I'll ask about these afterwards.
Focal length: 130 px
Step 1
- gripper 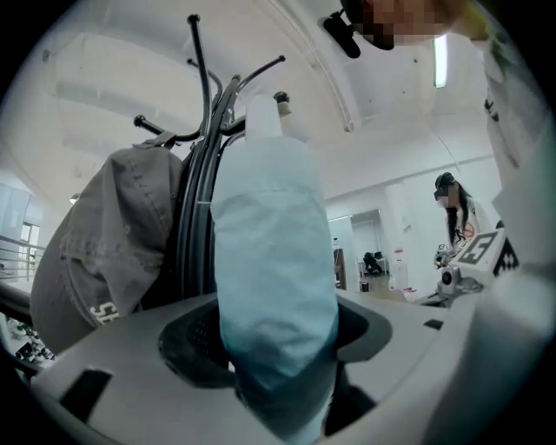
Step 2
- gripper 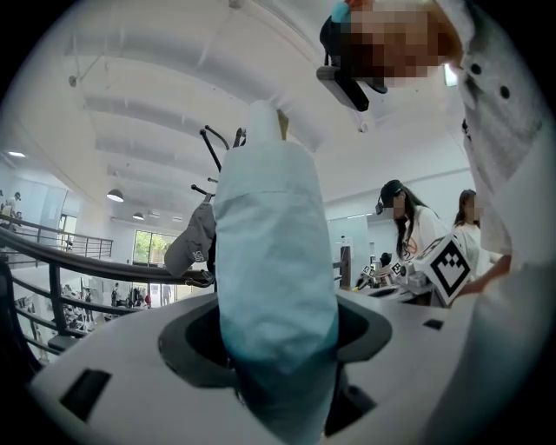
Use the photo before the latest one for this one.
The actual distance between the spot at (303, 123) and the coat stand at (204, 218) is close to 2.8 metres.
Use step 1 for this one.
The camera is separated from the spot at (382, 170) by 1.8 metres.
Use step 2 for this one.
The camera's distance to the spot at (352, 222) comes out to 3.7 metres.
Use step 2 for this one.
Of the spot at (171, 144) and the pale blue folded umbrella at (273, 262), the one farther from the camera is the spot at (171, 144).
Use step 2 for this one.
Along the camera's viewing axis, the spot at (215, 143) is 2.7 metres out.
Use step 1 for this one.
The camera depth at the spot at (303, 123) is 2.2 metres.
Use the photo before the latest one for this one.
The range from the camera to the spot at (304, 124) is 2.2 metres.
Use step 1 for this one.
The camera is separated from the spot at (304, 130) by 2.3 metres.
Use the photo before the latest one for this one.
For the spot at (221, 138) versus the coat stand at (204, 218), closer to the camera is the coat stand at (204, 218).
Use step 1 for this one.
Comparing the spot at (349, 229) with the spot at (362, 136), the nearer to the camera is the spot at (362, 136).
